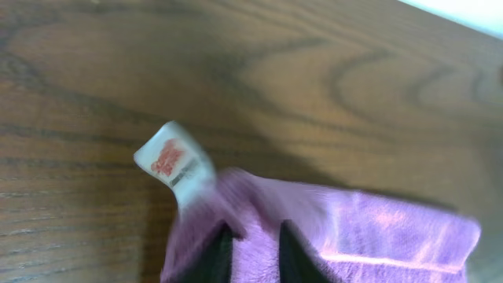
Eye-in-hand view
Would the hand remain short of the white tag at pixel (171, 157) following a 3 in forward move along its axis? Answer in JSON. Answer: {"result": false}
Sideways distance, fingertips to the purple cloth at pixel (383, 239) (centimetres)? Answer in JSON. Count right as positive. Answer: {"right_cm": 10.6}
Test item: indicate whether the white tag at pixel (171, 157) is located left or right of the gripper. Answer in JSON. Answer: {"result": "left"}
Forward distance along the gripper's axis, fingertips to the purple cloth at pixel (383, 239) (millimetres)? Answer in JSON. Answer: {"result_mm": 79}
